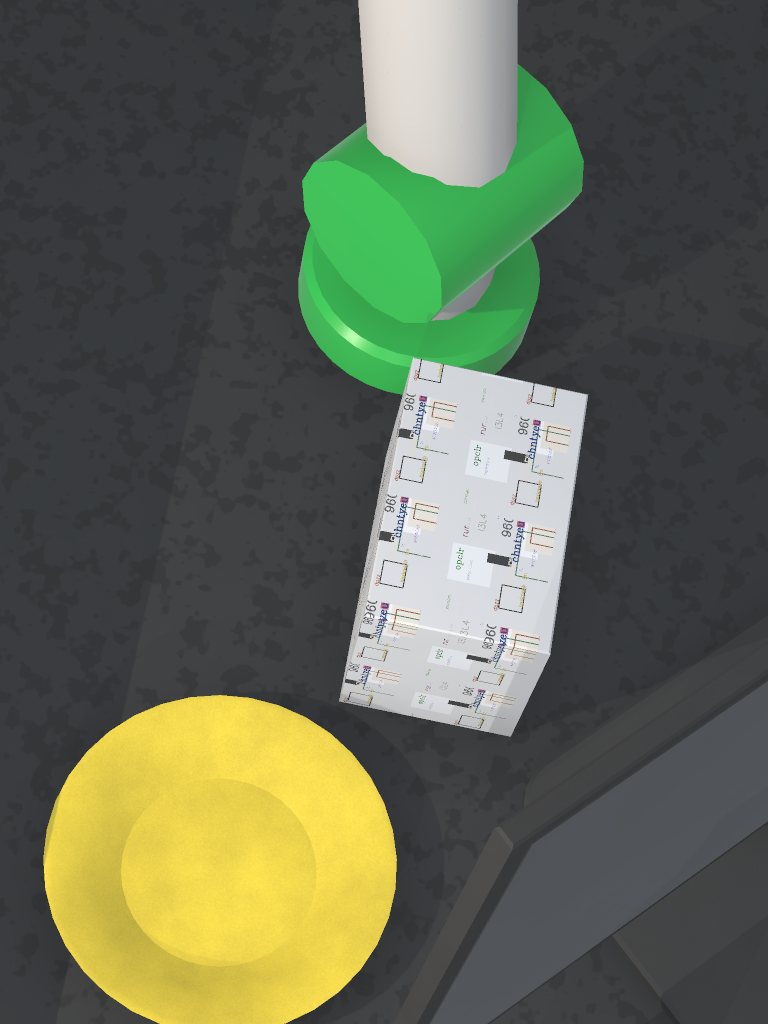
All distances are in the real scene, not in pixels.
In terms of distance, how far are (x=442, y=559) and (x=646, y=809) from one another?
0.962 feet

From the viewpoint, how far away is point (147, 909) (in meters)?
1.027

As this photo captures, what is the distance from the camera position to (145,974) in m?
1.006

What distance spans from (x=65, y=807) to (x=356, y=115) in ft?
1.379

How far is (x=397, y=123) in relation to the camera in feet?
3.388

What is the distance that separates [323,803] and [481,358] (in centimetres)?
23.8

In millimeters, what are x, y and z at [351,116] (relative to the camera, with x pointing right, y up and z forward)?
(-17, 210, 1240)

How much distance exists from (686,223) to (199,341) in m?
0.270

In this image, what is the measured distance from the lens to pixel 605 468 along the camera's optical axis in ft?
3.815

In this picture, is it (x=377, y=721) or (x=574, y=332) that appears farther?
(x=574, y=332)

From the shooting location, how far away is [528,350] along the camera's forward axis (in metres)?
1.188

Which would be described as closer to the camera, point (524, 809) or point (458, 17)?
point (524, 809)

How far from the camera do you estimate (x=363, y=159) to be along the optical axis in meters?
1.056

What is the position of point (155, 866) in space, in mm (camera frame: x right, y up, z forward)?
(-101, -157, 1037)

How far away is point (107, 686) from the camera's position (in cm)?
107.7

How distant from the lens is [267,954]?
3.364 ft

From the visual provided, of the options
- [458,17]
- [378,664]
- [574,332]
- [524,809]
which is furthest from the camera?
[574,332]
